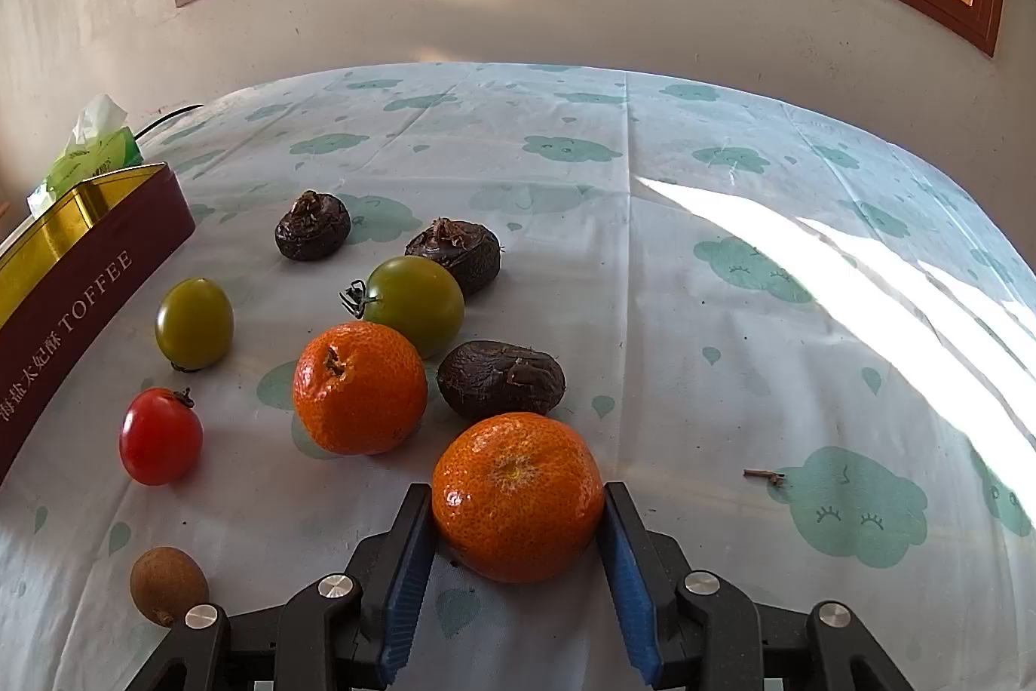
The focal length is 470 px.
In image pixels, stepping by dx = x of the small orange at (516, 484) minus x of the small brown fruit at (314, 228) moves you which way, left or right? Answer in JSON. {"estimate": "right"}
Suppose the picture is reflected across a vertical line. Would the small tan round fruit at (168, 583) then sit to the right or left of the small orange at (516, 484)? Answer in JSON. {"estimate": "right"}
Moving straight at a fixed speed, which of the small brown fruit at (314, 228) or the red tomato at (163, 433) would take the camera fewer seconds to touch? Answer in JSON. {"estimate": "the red tomato"}
